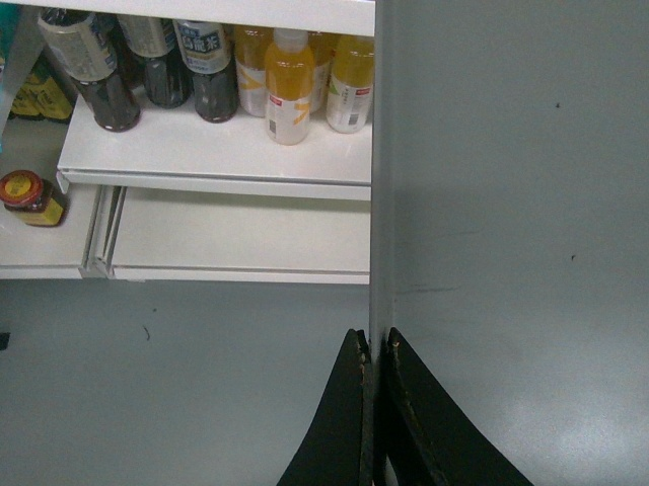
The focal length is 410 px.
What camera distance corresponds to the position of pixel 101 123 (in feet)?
1.922

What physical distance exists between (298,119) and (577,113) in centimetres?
47.9

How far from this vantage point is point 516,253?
11.3 cm

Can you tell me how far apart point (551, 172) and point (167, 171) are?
568 mm

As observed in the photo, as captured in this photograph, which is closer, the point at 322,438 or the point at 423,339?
the point at 322,438

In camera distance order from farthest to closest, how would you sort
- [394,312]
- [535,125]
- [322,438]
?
1. [535,125]
2. [394,312]
3. [322,438]

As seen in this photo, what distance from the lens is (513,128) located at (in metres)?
0.128

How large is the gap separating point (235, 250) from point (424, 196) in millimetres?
745

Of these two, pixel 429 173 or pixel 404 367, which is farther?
pixel 429 173

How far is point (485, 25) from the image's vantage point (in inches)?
5.23

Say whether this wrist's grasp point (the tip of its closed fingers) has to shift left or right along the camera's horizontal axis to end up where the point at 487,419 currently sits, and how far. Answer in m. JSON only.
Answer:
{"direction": "right", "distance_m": 0.031}

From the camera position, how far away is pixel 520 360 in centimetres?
10.9

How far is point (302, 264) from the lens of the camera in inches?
32.76

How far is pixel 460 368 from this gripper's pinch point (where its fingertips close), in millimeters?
26

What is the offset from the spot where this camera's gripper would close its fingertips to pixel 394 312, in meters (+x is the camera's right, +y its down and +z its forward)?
(0.006, -0.007, 0.004)

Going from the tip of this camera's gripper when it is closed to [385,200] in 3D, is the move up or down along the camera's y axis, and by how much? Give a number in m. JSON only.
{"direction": "up", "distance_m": 0.036}

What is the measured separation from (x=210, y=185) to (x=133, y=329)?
18.52 inches

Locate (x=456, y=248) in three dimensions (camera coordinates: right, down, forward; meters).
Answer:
(0.033, -0.001, 0.112)

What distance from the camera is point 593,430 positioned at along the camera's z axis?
110 millimetres

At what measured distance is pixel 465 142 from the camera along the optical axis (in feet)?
0.400

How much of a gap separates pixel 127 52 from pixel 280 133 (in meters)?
0.234

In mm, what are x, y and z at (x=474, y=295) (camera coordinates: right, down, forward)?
(36, 11, 108)

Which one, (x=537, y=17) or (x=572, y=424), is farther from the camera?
(x=537, y=17)

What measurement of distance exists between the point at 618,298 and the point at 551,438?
4.5cm

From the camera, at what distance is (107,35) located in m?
0.494

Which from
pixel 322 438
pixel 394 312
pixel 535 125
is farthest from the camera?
pixel 535 125

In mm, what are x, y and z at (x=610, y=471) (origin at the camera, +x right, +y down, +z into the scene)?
(74, 59, 110)
